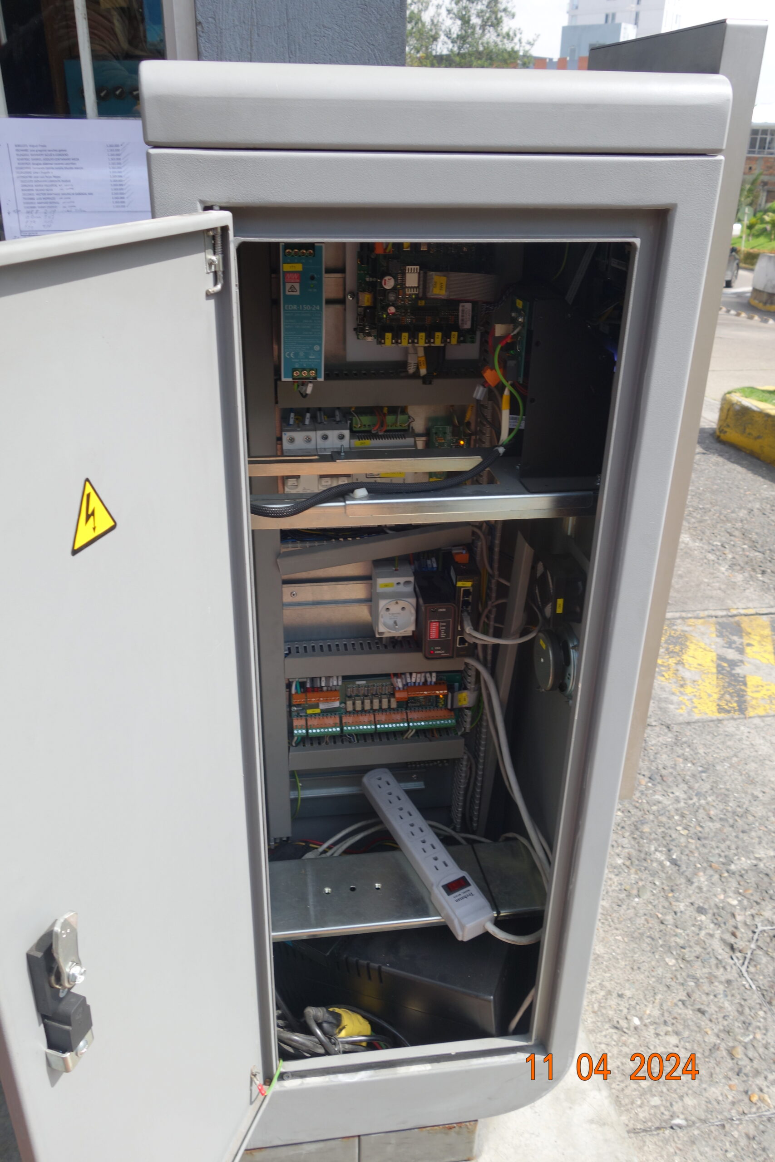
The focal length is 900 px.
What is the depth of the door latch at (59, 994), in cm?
57.3
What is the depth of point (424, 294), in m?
0.90
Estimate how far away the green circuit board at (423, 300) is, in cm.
92.4
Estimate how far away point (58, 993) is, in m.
0.56
